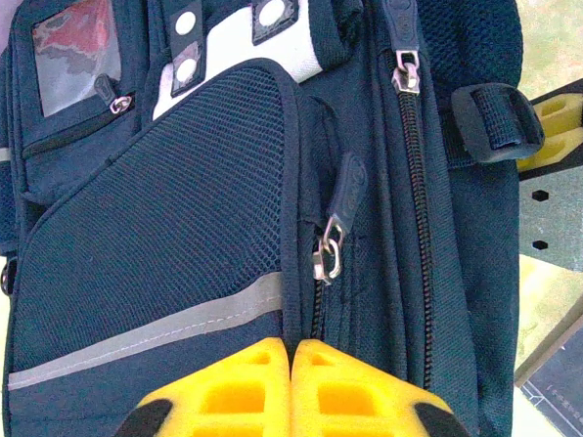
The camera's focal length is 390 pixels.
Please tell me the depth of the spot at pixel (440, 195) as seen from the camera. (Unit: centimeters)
About 13 centimeters.
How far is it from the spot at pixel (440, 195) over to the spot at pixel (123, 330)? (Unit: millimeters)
approx 133 millimeters
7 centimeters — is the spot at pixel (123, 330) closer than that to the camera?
Nope.
